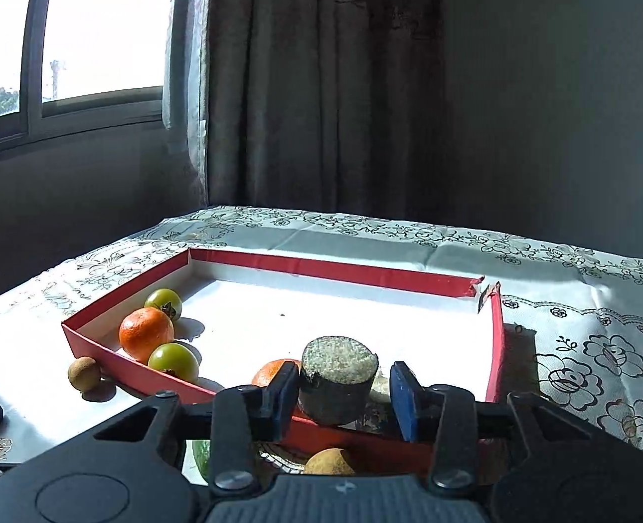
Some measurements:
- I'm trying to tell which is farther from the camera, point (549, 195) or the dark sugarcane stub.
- point (549, 195)
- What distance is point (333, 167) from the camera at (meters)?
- 0.949 m
